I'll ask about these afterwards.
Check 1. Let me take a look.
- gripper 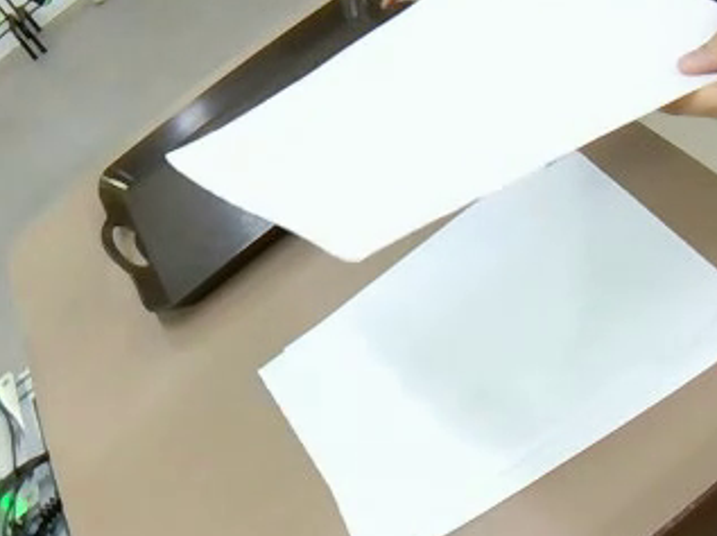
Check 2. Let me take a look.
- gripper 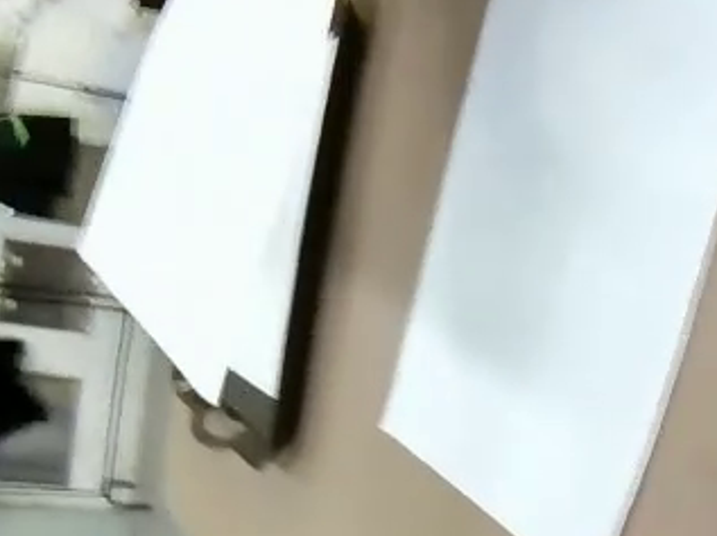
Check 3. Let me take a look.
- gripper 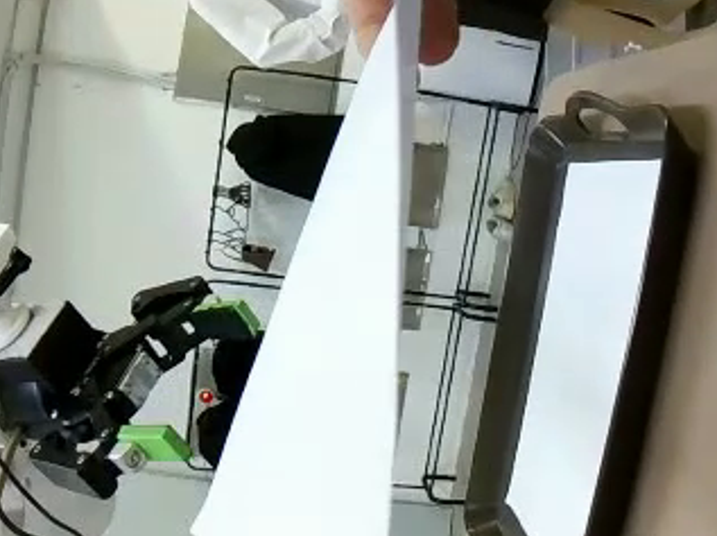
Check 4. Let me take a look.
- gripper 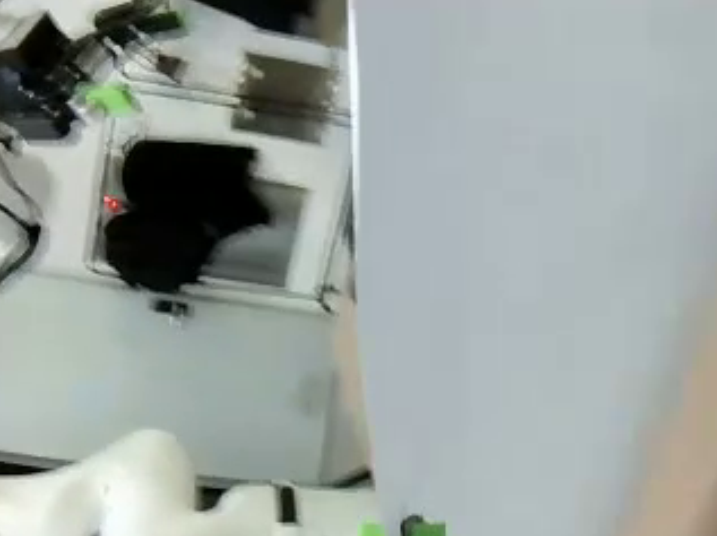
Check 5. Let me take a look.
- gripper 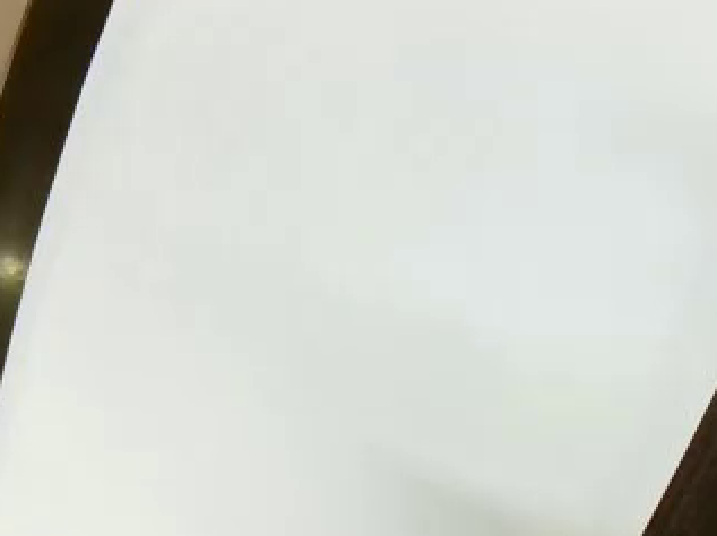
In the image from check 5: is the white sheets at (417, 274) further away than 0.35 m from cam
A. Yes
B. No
B. No
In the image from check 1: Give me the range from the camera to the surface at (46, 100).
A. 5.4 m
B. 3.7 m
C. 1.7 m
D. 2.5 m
B. 3.7 m
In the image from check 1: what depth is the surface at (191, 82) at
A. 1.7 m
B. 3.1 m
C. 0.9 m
B. 3.1 m
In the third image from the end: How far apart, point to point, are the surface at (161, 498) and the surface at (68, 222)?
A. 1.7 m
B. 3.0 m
A. 1.7 m
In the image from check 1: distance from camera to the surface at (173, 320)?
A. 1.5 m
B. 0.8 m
B. 0.8 m
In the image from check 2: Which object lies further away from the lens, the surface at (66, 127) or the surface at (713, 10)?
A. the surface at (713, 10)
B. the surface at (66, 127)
B. the surface at (66, 127)
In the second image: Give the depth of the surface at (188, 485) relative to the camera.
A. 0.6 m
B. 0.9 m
B. 0.9 m
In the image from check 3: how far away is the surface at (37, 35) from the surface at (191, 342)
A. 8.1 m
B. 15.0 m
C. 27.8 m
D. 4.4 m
D. 4.4 m
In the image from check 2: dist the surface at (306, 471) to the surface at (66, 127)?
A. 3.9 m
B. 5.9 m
A. 3.9 m
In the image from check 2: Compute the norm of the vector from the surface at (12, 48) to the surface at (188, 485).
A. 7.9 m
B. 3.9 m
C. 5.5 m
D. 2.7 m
B. 3.9 m
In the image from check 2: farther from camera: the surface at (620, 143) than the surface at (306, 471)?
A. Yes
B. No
B. No
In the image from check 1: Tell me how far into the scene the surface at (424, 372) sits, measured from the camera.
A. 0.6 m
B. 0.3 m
A. 0.6 m
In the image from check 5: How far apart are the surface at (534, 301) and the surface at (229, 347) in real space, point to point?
0.1 m
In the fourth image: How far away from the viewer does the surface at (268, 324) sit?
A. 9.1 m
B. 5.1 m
B. 5.1 m
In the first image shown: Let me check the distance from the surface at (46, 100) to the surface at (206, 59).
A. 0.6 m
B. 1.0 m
B. 1.0 m
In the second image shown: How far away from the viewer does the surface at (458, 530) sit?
0.4 m
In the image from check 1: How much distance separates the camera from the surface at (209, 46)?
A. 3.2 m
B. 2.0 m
A. 3.2 m
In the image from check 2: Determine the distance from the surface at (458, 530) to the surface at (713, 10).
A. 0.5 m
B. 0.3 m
B. 0.3 m
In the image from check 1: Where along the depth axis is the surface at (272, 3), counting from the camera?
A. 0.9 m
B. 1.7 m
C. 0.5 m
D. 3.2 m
D. 3.2 m
